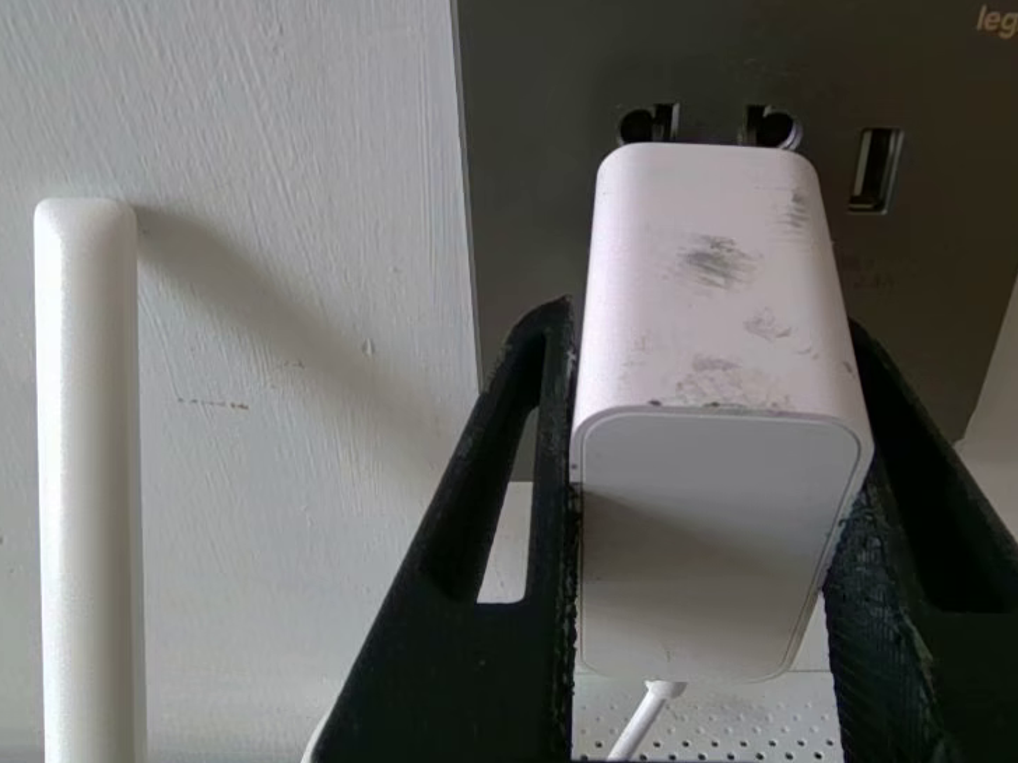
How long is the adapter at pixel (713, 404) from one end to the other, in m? Approx. 0.071 m
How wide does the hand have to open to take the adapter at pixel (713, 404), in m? Approx. 0.030 m
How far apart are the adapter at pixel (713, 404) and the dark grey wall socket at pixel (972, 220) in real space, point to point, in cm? Approx. 7.2 cm
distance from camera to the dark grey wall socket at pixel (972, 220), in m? Approx. 0.139 m
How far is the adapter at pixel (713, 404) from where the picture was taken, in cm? Approx. 9.0 cm
